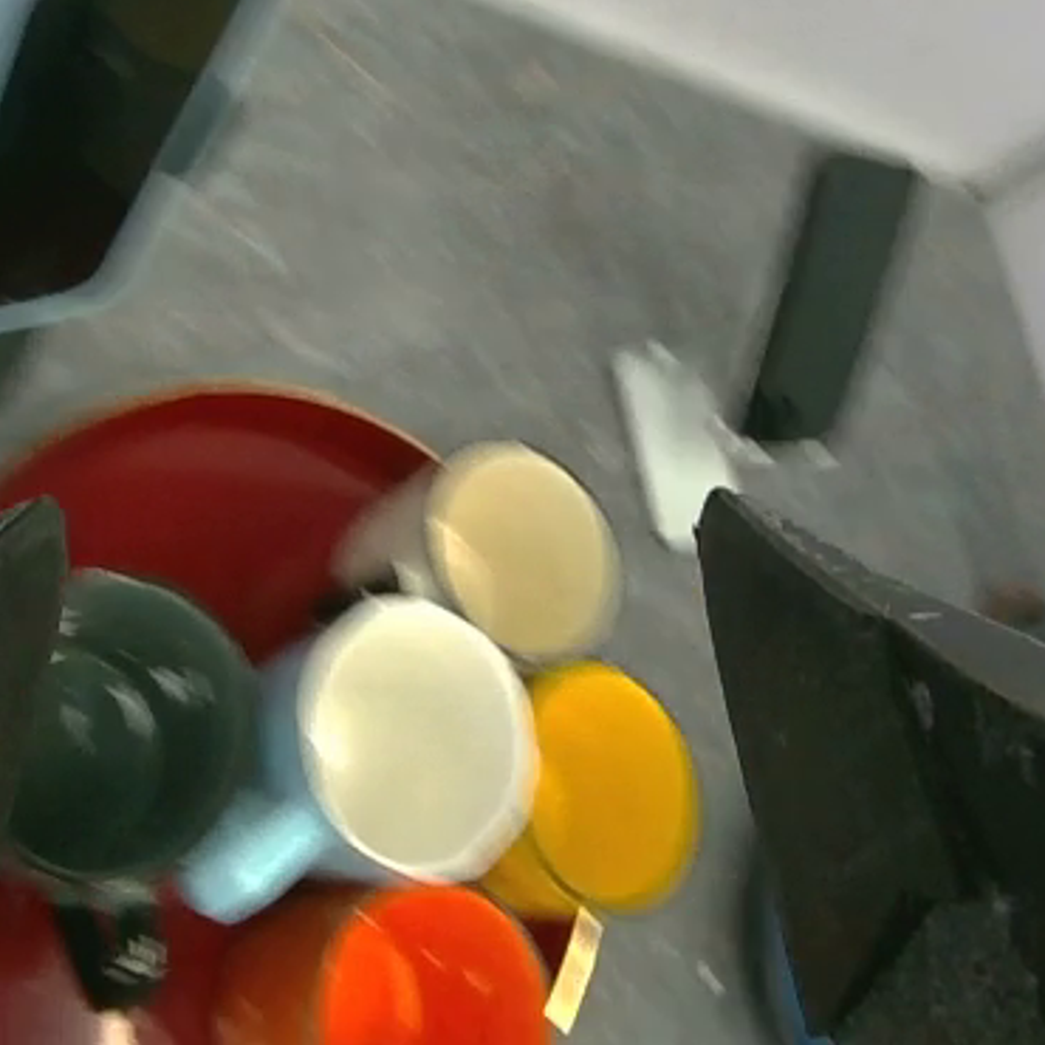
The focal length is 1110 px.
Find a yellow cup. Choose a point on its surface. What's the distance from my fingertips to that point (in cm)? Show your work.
Where the fingertips would meet: pixel (379, 516), depth ≈ 14.9 cm
Yellow cup: pixel (611, 837), depth ≈ 41.5 cm
Ahead = object depth - fingertip depth = 41.5 - 14.9 = 26.6 cm
Right of the fingertips ≈ 8.4 cm
Down from the fingertips ≈ 15.5 cm
Straight-line distance = sqrt(ahead^2 + right^2 + down^2) = sqrt(26.6^2 + 8.4^2 + 15.5^2) = 31.9 cm
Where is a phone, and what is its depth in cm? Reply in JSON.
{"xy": [103, 35], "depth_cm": 26.5}
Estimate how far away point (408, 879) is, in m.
0.363
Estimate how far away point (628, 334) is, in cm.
64.3
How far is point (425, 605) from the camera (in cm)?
36.2
